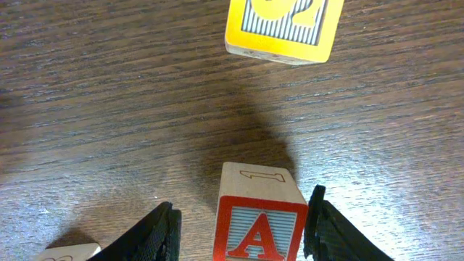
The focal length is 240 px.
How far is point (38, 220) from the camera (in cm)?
11.4
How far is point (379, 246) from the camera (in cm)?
11.7
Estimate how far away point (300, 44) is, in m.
0.065
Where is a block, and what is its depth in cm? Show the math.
Position in the image: (262, 213)
Edges: (217, 211), (305, 219)
Apparent size = √((305 - 217)² + (219 - 211)²) = 88 px
Physical size ≈ 3.0 cm
Depth = focal length · physical size / apparent size = 240 · 3.0 / 88 = 8.2 cm
